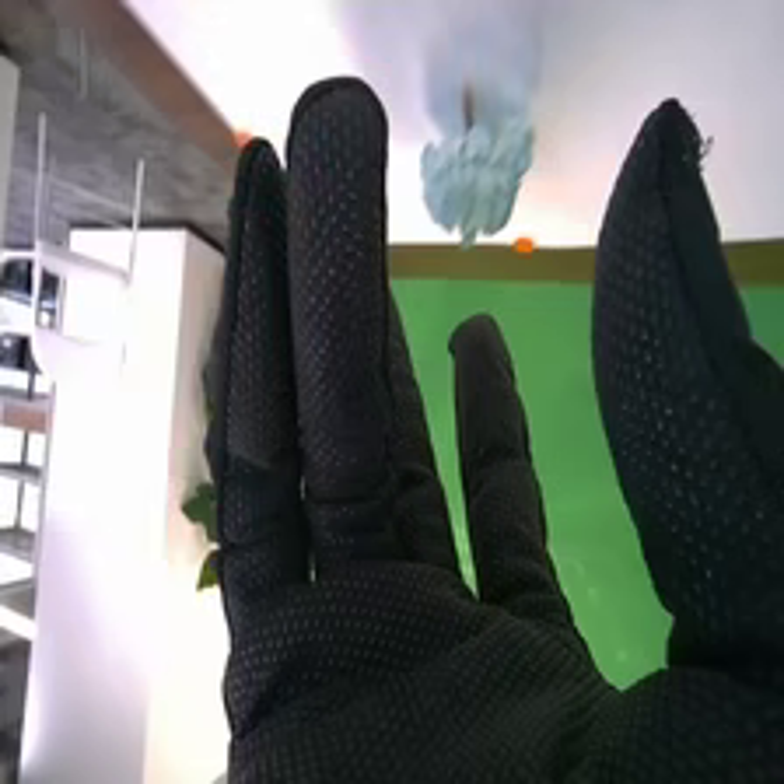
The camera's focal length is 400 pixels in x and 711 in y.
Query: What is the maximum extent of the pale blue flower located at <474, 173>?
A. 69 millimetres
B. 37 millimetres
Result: B
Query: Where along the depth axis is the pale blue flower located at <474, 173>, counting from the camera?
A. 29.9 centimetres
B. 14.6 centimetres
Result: B
